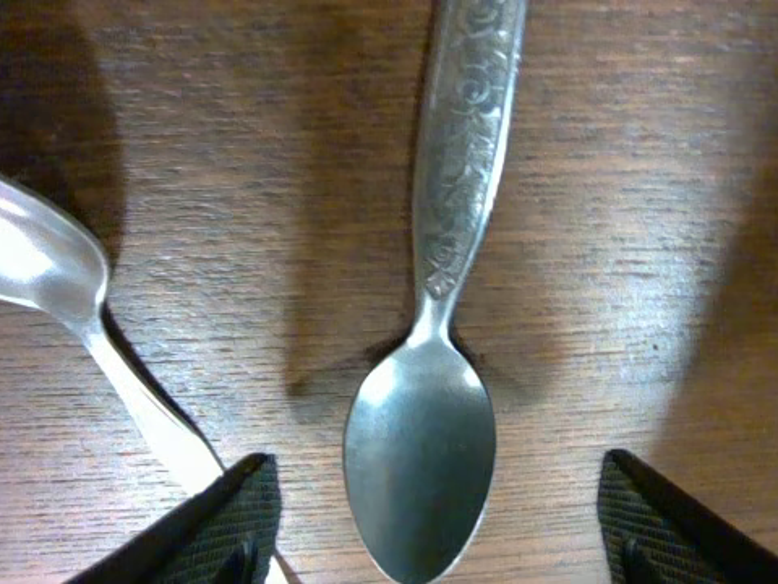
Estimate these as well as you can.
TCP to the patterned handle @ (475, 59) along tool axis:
0.6 cm
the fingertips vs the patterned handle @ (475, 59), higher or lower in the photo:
lower
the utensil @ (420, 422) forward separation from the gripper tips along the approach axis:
0.6 cm
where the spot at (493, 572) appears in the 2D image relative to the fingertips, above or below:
below
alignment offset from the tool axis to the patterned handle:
right by 0.5 cm / up by 6.9 cm
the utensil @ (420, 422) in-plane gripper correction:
left by 0.3 cm / up by 0.8 cm
